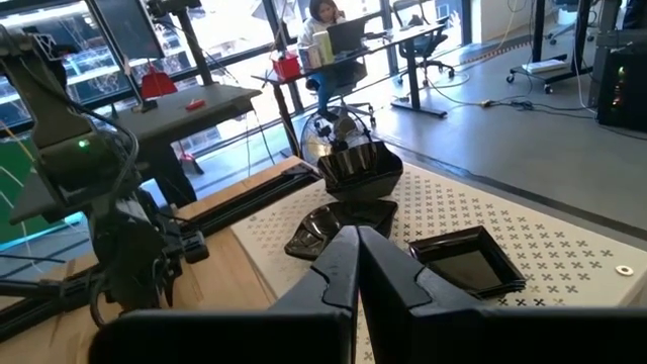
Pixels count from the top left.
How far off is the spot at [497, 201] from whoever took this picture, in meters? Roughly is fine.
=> 0.32
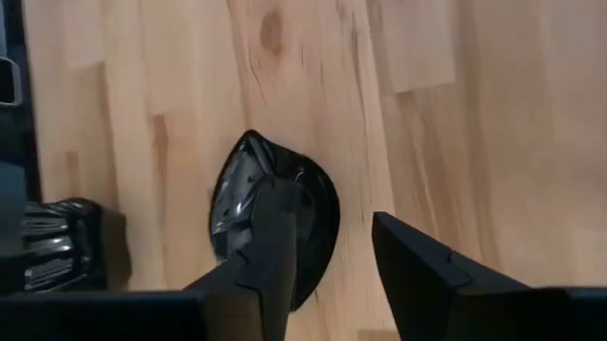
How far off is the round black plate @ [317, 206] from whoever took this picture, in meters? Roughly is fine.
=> 0.18
